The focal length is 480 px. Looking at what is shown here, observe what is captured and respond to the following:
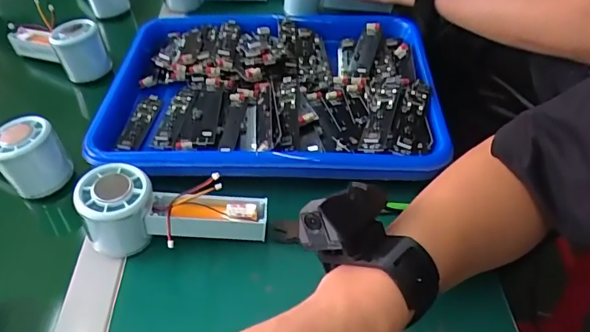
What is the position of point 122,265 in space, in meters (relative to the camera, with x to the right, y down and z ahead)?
(-0.142, 0.081, 0.387)

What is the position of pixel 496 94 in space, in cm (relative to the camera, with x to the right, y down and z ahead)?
(26.6, -9.6, 64.3)

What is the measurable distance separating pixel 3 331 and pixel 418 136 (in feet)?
1.303

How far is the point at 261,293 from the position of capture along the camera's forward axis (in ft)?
1.221

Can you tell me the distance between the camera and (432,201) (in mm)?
341

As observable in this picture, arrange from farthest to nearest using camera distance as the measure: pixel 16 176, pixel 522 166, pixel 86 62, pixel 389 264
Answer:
pixel 86 62 → pixel 16 176 → pixel 522 166 → pixel 389 264

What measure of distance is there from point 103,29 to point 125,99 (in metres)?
0.261

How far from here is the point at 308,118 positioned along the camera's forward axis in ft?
1.513

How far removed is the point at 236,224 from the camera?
38.4cm

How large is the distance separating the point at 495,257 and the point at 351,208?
13.5 cm

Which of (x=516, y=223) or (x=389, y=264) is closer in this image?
(x=389, y=264)

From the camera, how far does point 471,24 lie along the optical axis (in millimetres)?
516

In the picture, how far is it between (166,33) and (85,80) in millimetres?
116

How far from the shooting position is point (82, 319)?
356 millimetres

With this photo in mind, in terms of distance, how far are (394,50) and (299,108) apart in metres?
0.158

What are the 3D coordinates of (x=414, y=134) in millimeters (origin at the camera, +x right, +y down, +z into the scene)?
(107, -28, 437)

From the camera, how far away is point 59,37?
54.3 cm

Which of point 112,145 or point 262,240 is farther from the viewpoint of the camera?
point 112,145

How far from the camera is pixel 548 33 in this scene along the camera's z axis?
471mm

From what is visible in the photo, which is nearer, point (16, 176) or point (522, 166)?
point (522, 166)

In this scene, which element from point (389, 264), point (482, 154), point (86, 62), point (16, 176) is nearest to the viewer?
point (389, 264)

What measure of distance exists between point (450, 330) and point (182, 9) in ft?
1.879

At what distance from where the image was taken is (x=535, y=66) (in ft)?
1.954
